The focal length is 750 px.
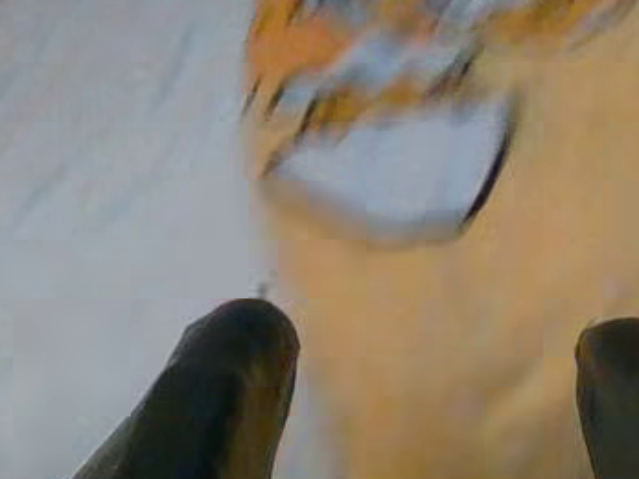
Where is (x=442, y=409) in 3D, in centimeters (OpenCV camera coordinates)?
(5.2, 7.2, 31.3)

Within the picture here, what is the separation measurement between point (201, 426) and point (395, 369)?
0.862ft

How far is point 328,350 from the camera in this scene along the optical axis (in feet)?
1.12

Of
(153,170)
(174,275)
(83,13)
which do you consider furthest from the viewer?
(83,13)

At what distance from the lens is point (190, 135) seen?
55.2 cm

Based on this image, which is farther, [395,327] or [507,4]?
[507,4]

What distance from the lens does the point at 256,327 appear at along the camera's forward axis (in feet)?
0.32

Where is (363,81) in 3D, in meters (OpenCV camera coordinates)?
(0.030, -0.106, 0.513)

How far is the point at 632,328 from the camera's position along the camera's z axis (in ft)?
0.32

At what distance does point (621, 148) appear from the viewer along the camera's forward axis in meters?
0.37

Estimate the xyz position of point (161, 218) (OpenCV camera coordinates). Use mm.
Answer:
(-95, -12, 463)

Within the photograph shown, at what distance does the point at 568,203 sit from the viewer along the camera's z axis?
0.35 m

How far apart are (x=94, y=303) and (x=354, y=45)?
0.937 feet

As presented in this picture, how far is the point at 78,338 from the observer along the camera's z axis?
387mm

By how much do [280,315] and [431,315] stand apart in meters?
0.23

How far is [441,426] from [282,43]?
1.320 feet

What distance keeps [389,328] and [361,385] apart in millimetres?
29

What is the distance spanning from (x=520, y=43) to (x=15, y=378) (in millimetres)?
368

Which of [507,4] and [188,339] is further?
[507,4]

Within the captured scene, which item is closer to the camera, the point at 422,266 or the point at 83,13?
the point at 422,266

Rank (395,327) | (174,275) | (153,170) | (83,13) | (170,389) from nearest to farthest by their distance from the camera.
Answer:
(170,389)
(395,327)
(174,275)
(153,170)
(83,13)

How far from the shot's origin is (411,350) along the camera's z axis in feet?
1.08

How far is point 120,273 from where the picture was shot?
425 mm
